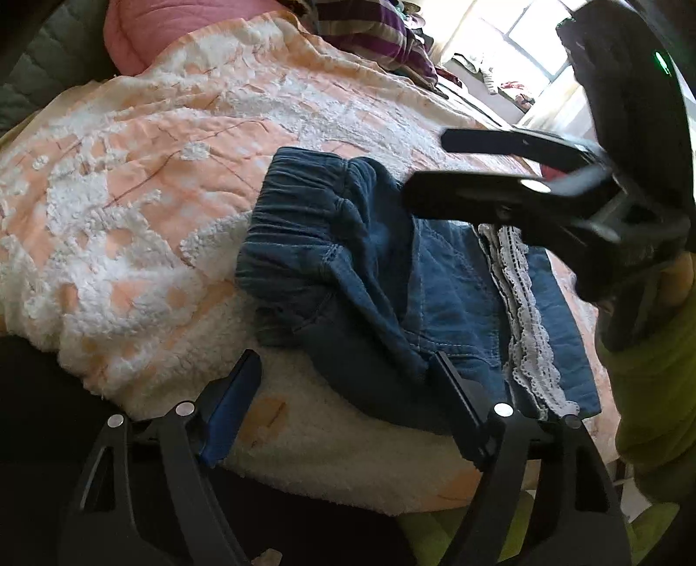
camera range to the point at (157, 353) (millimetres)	88
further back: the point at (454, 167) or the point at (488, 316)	point at (454, 167)
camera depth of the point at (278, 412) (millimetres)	104
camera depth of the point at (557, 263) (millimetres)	374
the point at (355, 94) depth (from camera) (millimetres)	374
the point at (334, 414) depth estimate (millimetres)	112
